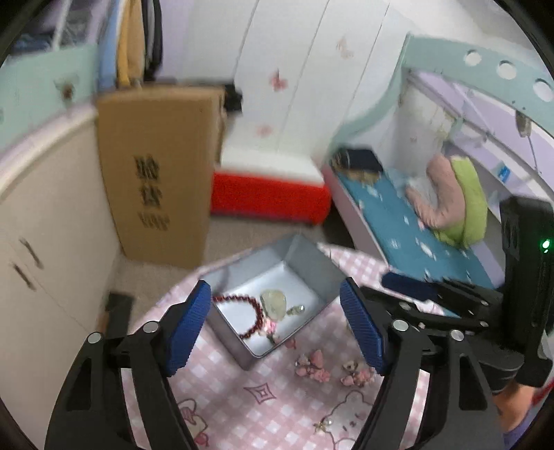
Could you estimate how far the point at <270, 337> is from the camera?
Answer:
About 228 mm
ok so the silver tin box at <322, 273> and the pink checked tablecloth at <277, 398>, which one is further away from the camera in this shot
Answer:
The silver tin box
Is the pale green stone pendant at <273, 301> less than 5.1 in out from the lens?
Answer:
No
